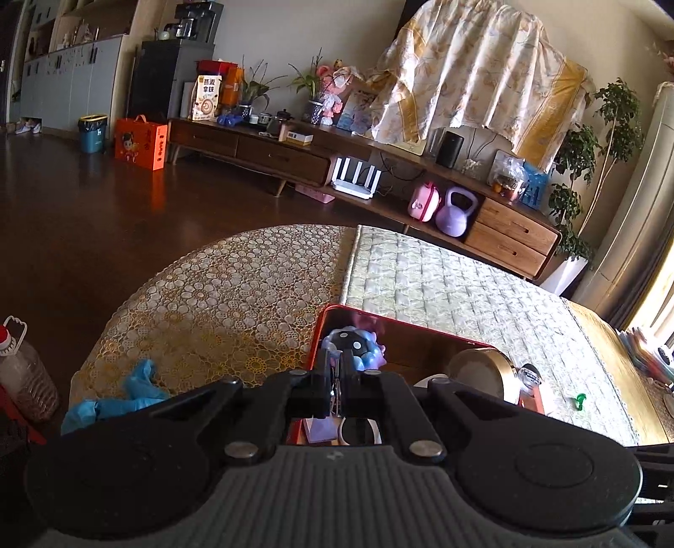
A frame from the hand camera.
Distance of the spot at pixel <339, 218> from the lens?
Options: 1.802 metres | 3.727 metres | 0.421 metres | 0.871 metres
1.802 metres
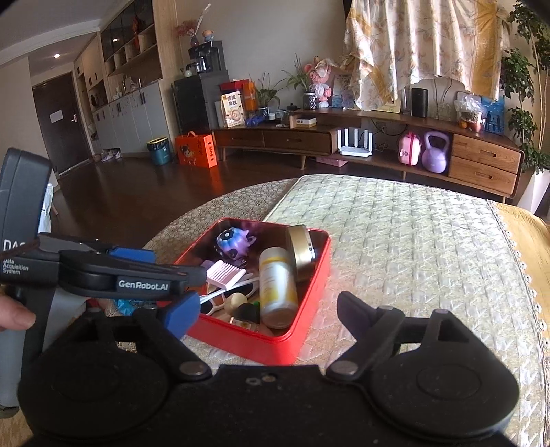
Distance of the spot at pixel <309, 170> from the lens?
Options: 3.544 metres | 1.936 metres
1.936 metres
